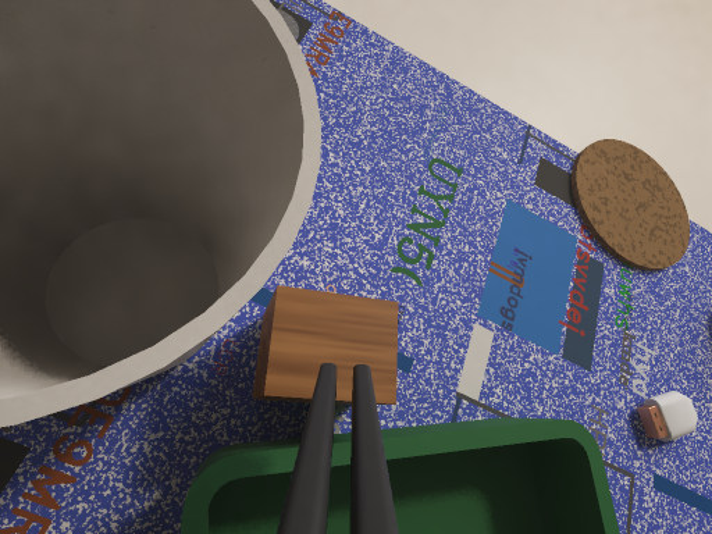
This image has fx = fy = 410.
camera distance difference the coaster located at [630, 205] vs the cup located at [141, 185]:
4.2 inches
range to the block located at [326, 338]:
4.9 inches
point [365, 118] z distance from camera:
8.4 inches
range to the plug located at [668, 416]:
7.9 inches
